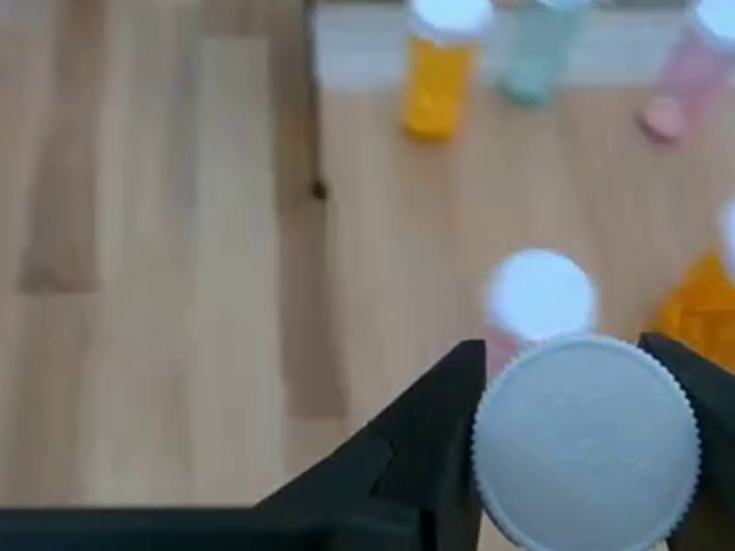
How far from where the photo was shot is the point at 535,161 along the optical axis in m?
0.26

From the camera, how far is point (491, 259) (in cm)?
23.8

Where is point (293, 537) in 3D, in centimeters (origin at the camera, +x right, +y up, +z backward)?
(-0.4, -1.4, -3.8)

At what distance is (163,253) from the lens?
40.0 centimetres

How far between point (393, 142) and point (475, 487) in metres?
0.20

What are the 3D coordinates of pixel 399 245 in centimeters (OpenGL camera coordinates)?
(1.2, 1.1, -24.0)

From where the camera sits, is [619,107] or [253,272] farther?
[253,272]

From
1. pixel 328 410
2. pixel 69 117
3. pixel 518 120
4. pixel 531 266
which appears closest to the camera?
pixel 531 266

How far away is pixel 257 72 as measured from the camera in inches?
18.28

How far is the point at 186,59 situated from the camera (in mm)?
465

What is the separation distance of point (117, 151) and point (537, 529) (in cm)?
40.2

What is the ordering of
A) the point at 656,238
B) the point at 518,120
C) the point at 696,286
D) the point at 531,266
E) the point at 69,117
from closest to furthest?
the point at 531,266 < the point at 696,286 < the point at 656,238 < the point at 518,120 < the point at 69,117

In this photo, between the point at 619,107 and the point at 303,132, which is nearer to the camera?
the point at 619,107

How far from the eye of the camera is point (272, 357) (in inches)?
14.73

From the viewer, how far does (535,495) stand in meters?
0.08

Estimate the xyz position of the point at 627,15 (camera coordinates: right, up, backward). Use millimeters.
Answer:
(122, 123, -300)

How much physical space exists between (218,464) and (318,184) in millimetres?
171

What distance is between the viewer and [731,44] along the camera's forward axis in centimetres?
22.1

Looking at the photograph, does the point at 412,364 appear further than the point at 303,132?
No

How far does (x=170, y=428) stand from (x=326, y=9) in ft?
0.70

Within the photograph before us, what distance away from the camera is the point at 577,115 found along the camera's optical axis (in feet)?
0.89
